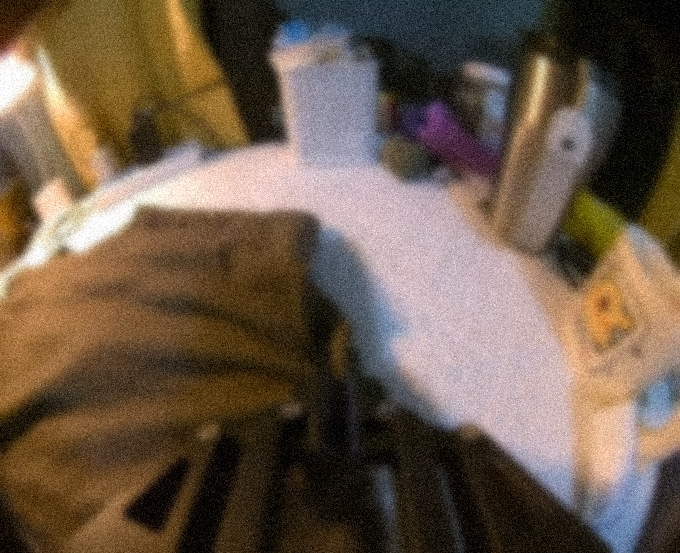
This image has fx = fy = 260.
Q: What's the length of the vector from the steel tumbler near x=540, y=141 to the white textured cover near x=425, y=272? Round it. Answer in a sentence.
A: The distance separating the steel tumbler near x=540, y=141 and the white textured cover near x=425, y=272 is roughly 12 centimetres.
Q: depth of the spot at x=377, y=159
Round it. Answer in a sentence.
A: The spot at x=377, y=159 lies at roughly 26 centimetres from the camera.
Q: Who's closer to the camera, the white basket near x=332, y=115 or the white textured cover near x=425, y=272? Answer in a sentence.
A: From the camera's viewpoint, the closer of the white basket near x=332, y=115 and the white textured cover near x=425, y=272 is the white textured cover.
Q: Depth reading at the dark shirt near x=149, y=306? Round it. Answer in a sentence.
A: The distance between the camera and the dark shirt near x=149, y=306 comes out to 14 centimetres.
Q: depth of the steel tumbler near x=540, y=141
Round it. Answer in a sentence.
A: Measured from the camera, the steel tumbler near x=540, y=141 is 10 centimetres away.
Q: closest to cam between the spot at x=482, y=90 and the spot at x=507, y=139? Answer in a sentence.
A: Of the spot at x=482, y=90 and the spot at x=507, y=139, the one in front from the camera's view is the spot at x=507, y=139.
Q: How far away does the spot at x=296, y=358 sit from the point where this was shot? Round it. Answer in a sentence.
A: Seen from the camera, the spot at x=296, y=358 lies at a depth of 12 centimetres.
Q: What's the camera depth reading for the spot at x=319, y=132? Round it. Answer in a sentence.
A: The distance from the camera to the spot at x=319, y=132 is 23 centimetres.
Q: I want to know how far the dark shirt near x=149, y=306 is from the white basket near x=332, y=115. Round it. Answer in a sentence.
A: The distance from the dark shirt near x=149, y=306 to the white basket near x=332, y=115 is 23 centimetres.
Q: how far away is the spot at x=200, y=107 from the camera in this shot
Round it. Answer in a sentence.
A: The spot at x=200, y=107 appears at a camera distance of 25 centimetres.
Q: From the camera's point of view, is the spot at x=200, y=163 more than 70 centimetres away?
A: No.
